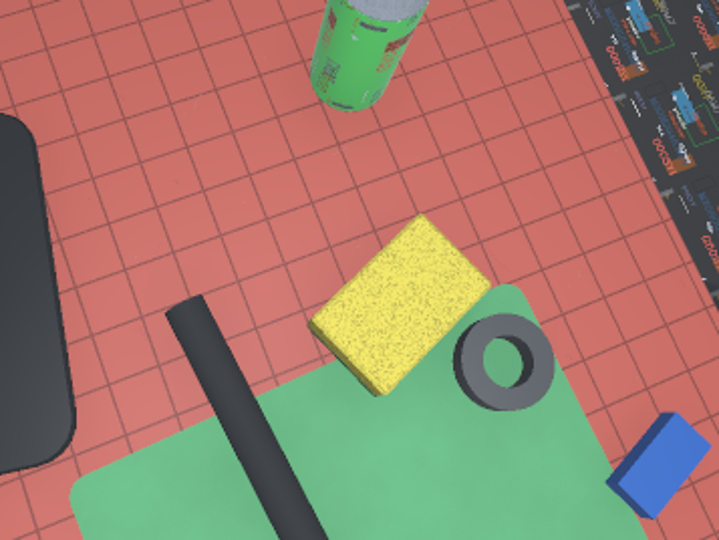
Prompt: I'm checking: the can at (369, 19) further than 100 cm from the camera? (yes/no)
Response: No

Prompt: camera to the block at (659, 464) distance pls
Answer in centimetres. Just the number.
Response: 51.2

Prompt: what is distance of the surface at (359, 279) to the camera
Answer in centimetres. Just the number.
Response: 48.6

